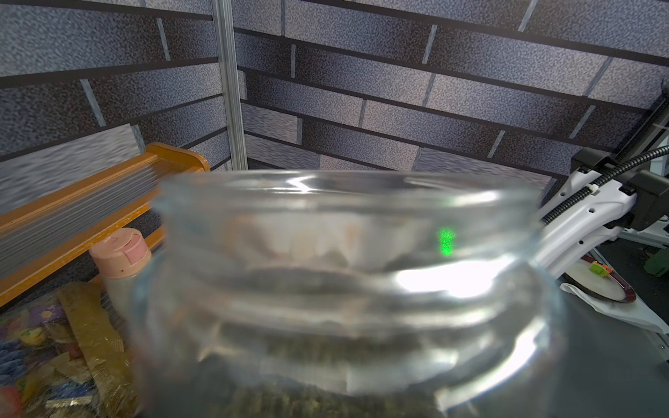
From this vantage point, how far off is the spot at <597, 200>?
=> The spot at <597, 200> sits about 28.9 cm away.
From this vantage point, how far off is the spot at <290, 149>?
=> The spot at <290, 149> sits about 76.7 cm away.
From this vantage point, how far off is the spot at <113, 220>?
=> The spot at <113, 220> sits about 27.0 cm away.
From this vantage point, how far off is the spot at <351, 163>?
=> The spot at <351, 163> sits about 73.5 cm away.
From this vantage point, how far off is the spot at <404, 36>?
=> The spot at <404, 36> sits about 53.3 cm away.
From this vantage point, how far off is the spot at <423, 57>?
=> The spot at <423, 57> sits about 54.5 cm away.
